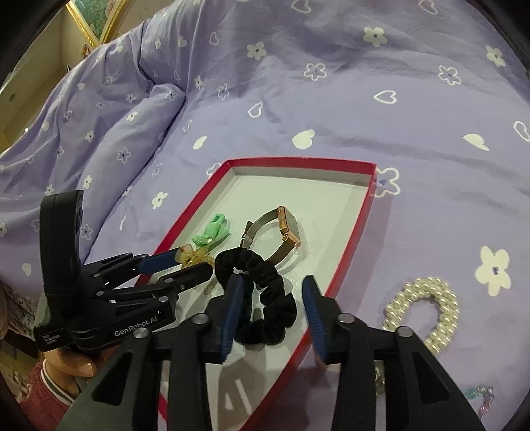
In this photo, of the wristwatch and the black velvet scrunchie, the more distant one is the wristwatch.
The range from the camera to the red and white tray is 19.6cm.
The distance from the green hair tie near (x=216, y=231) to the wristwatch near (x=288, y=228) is 9.3cm.
